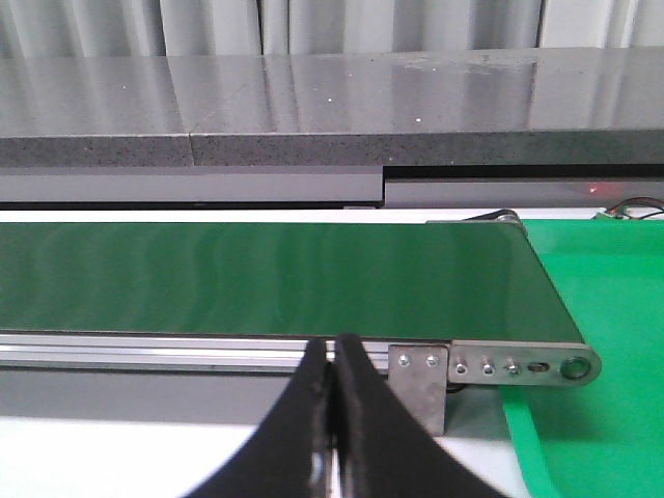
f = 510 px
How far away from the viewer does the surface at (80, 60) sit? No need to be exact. Approx. 112 centimetres.
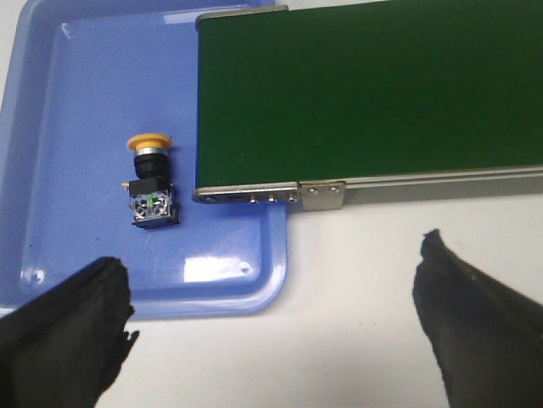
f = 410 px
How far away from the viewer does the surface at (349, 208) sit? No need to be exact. Approx. 36 centimetres.
